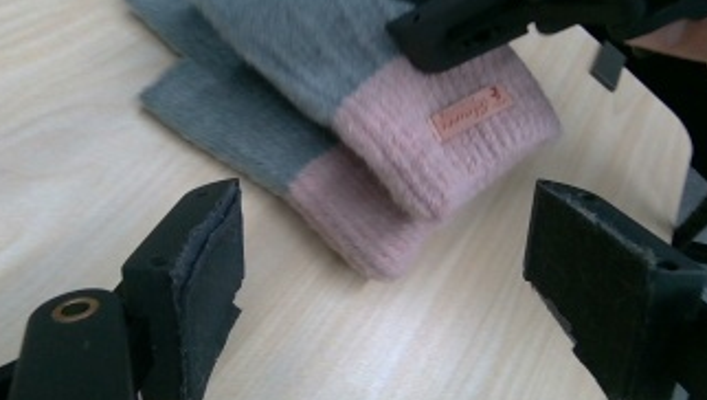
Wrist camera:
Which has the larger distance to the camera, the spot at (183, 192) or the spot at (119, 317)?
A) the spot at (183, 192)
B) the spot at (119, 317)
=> A) the spot at (183, 192)
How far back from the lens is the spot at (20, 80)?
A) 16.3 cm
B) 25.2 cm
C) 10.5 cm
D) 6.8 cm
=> A) 16.3 cm
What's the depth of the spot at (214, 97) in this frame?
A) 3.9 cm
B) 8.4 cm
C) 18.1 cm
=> C) 18.1 cm
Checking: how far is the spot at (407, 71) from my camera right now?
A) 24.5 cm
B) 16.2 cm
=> B) 16.2 cm
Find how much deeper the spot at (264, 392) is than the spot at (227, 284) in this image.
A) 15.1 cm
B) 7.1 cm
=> B) 7.1 cm
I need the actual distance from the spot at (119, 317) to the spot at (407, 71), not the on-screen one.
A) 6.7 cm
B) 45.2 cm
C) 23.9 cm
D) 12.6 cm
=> D) 12.6 cm
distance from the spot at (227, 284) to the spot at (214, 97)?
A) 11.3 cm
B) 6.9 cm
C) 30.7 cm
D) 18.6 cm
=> A) 11.3 cm
